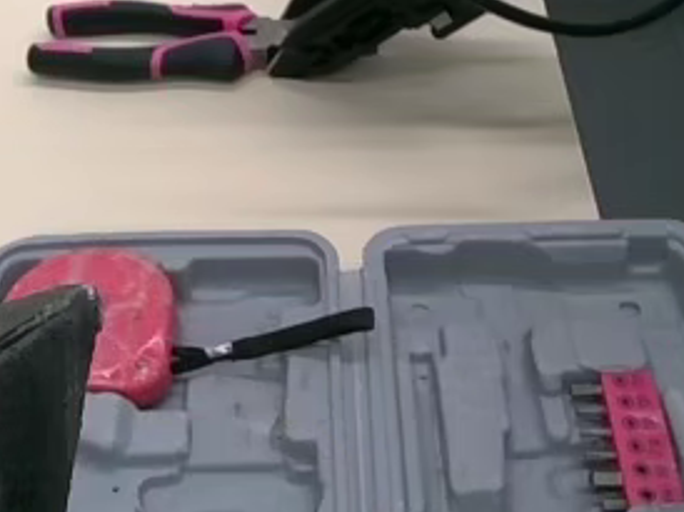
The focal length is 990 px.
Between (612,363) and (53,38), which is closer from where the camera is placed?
(612,363)

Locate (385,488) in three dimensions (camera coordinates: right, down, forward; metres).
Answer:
(0.012, 0.063, 0.269)

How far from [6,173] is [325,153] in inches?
5.07

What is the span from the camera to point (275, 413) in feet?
0.99

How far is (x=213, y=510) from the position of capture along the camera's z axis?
284 millimetres

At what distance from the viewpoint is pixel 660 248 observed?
335mm

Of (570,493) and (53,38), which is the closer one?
(570,493)

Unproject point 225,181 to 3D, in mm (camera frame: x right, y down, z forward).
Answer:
(-46, -30, 393)

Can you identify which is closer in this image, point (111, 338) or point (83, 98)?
point (111, 338)

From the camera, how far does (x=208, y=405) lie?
0.31 meters

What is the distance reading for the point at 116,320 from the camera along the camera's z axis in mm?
312

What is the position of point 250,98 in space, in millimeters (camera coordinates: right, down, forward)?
(-40, -69, 430)

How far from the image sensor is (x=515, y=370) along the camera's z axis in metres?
0.31

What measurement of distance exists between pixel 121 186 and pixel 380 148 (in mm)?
106

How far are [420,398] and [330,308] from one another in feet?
0.13

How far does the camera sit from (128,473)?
28.8 centimetres

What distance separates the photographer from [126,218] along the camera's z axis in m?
0.38

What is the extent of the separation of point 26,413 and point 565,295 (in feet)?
0.92

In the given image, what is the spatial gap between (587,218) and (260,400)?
148 mm

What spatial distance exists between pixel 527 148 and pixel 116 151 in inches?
6.66

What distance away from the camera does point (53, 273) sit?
1.063ft
